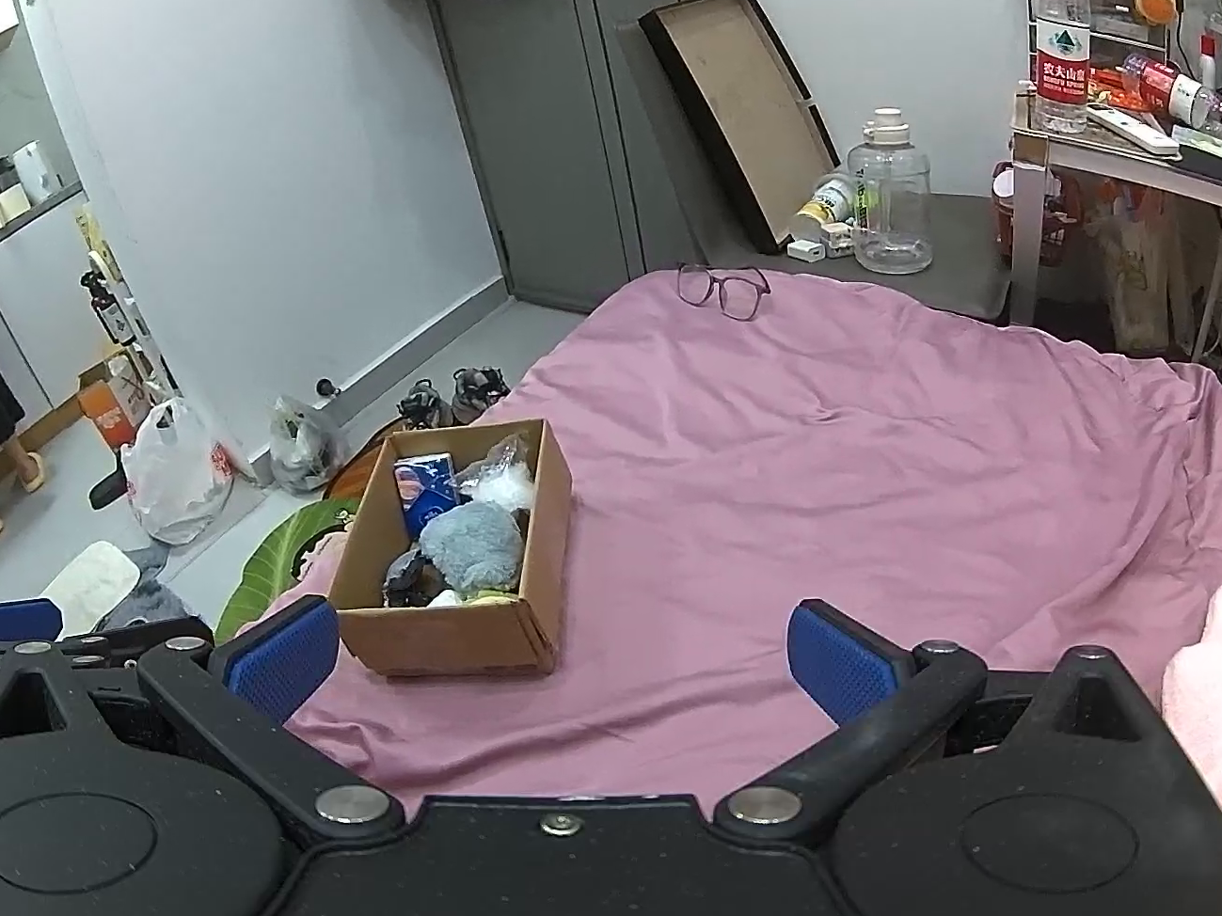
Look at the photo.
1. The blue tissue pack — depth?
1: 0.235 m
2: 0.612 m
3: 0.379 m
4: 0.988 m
2
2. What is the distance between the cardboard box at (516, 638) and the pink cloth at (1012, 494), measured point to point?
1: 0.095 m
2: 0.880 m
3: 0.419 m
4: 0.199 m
3
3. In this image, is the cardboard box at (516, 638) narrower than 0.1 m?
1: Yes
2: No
2
